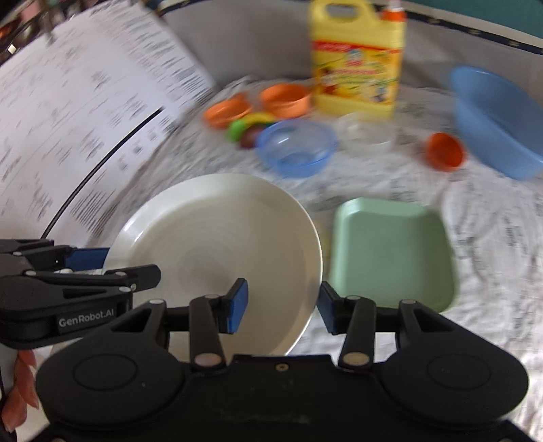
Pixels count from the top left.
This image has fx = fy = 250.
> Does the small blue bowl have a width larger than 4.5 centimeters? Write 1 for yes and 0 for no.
1
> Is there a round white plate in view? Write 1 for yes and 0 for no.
1
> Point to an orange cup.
<446, 151>
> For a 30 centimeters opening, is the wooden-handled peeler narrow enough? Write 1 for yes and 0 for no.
Not in the image.
